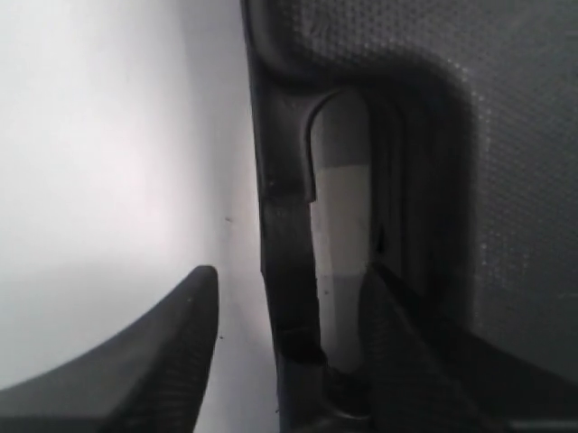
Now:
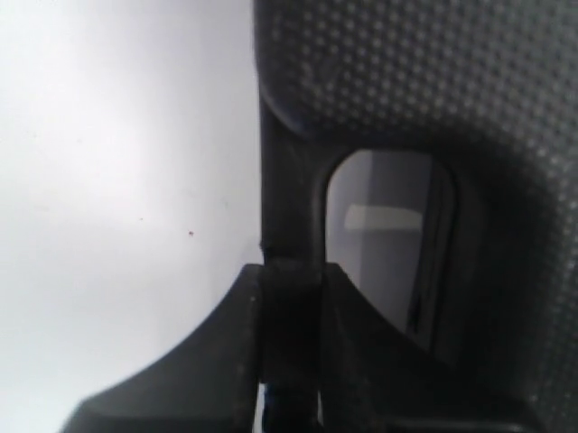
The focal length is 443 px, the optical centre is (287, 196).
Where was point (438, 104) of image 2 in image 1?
moved
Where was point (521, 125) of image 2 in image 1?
moved
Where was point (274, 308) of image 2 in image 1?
moved
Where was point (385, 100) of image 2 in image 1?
moved
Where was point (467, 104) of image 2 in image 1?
moved
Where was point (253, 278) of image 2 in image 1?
on the gripper
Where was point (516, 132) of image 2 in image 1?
moved
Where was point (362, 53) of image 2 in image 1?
moved
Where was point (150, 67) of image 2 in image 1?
out of view
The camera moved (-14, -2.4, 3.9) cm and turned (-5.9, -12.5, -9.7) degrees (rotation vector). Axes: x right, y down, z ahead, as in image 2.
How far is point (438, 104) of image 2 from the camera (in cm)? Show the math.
Match in image 1: it moved, so can't triangulate
Depth by eye ≈ 6.3 cm
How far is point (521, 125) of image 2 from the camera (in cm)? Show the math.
Match in image 1: it moved, so can't triangulate
Depth by eye ≈ 6.3 cm
